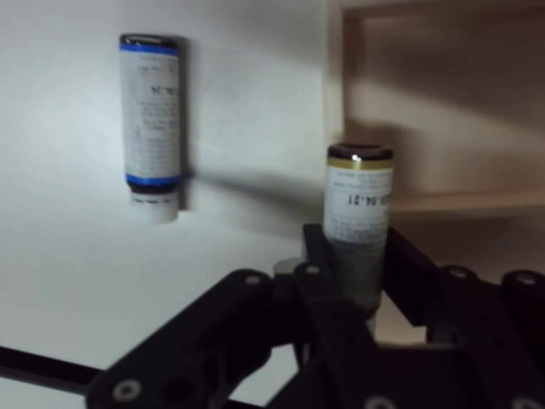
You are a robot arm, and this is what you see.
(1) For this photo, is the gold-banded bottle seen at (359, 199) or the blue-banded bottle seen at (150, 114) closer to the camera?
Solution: The gold-banded bottle.
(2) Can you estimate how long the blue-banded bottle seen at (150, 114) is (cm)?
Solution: About 8.0 cm.
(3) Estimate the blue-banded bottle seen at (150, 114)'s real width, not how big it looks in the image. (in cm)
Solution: About 2.4 cm.
